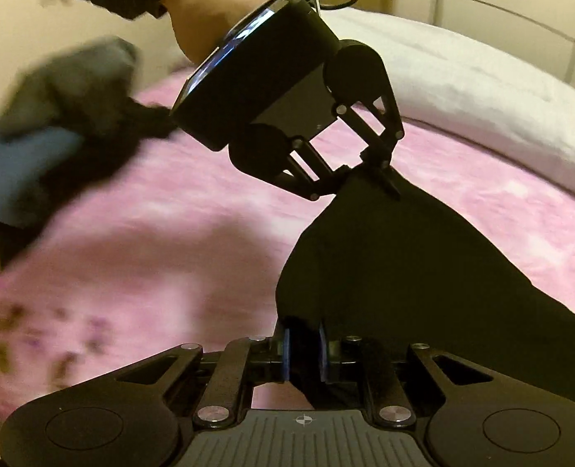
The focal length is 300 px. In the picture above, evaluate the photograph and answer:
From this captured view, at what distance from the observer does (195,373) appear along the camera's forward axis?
78 millimetres

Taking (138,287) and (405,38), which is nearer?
(138,287)

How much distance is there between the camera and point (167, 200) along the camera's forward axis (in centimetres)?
42.8

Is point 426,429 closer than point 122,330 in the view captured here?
Yes

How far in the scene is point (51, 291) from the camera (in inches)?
12.81

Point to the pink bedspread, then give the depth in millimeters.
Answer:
(159,233), 385 millimeters

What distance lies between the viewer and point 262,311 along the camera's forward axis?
30.5 cm

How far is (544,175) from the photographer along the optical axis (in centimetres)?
39.7

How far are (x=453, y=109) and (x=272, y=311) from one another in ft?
1.509

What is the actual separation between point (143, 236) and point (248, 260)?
0.154 meters

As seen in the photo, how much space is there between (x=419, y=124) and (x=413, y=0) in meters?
1.402

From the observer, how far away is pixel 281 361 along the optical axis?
0.089 m

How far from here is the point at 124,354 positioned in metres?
0.273

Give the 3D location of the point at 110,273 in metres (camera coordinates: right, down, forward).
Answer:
(-0.224, 0.047, 0.344)

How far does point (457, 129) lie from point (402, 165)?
15.6cm

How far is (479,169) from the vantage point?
17.29 inches

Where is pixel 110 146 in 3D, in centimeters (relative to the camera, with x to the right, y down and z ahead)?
(-33.4, -16.9, 50.3)

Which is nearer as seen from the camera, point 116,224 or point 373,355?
point 373,355
